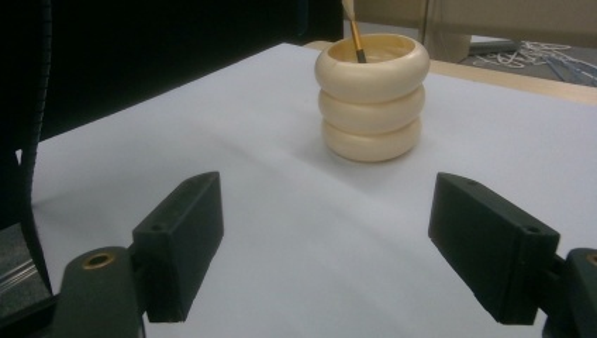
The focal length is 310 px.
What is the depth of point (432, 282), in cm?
19.9
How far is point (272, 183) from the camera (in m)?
0.300
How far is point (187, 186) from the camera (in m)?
0.089
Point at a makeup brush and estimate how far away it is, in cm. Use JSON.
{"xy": [354, 23], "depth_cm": 29.7}
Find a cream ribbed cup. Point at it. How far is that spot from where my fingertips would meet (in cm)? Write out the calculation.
Where the fingertips would meet: at (321, 187), depth ≈ 11.2 cm
Cream ribbed cup: at (372, 95), depth ≈ 25.2 cm
Forward = object depth - fingertip depth = 25.2 - 11.2 = 14.0 cm
Right of the fingertips ≈ 5.3 cm
Down from the fingertips ≈ -6.7 cm
Distance = sqrt(forward^2 + right^2 + down^2) = sqrt(14.0^2 + 5.3^2 + (-6.7)^2) = 16.4 cm
